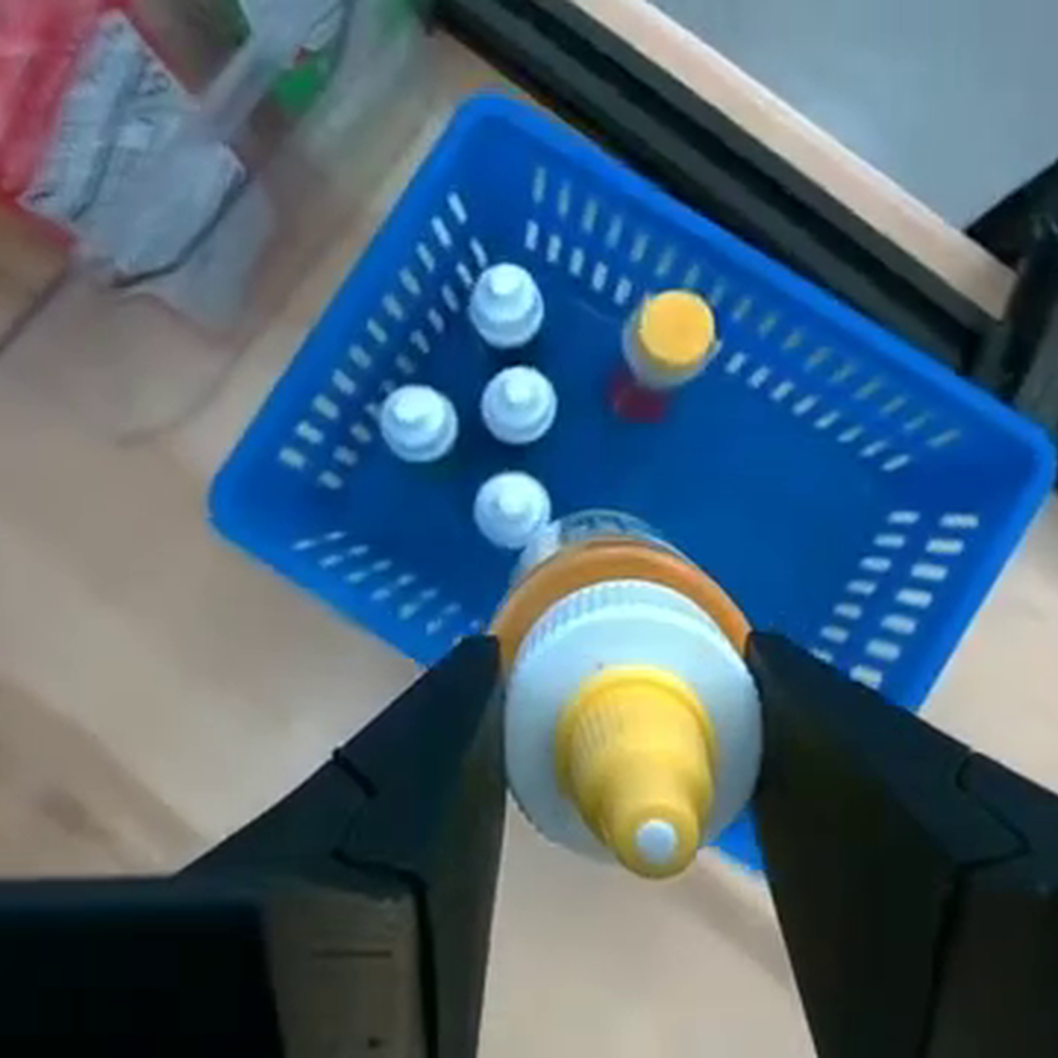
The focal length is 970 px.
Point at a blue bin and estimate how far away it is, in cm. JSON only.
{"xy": [850, 601], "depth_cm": 25.6}
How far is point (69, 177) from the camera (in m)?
0.163
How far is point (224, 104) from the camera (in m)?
0.197
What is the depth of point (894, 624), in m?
0.227
